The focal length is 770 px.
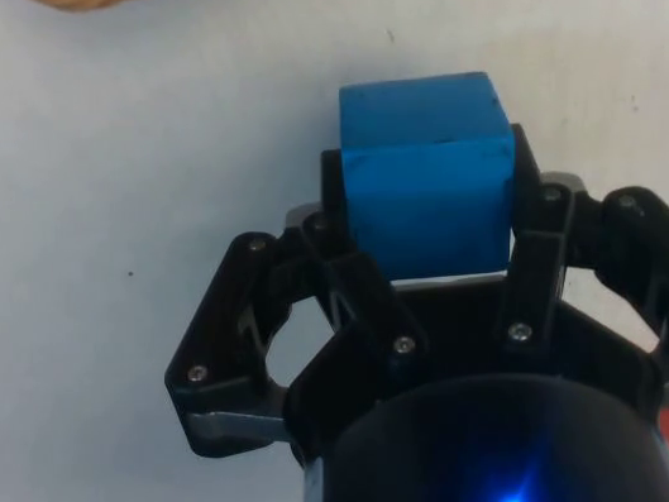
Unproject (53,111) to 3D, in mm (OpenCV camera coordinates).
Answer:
(-119, -59, 328)

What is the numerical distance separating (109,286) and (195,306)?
4.3 centimetres

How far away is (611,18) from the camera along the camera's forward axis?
0.995 feet

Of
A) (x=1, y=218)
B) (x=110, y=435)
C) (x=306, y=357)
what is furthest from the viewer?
(x=110, y=435)

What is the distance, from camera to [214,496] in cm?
47.0

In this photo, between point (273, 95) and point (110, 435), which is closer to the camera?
point (273, 95)

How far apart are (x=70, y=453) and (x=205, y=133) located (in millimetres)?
229

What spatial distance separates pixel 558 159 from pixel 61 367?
27.4 centimetres

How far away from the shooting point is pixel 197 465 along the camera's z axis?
0.454m

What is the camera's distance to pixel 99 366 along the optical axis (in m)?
0.410

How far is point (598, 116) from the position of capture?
0.326 metres

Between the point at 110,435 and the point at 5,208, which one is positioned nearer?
the point at 5,208

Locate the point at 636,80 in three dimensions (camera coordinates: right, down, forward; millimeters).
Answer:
(122, -69, 317)

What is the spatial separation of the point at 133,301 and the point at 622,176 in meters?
0.238

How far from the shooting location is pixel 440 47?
0.311 m

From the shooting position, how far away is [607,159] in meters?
0.338

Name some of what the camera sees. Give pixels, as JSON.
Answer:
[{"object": "blue block", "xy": [426, 172]}]

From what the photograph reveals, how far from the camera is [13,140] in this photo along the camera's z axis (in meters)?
0.336
